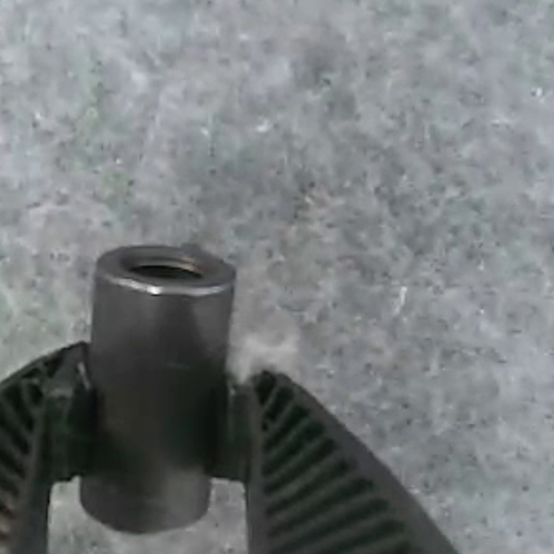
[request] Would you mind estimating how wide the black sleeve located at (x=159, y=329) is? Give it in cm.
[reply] Close to 1.9 cm.
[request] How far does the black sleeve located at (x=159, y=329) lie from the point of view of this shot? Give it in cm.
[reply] 11.5 cm, roughly.
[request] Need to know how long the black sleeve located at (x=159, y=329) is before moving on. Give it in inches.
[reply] Probably 1.6 in.
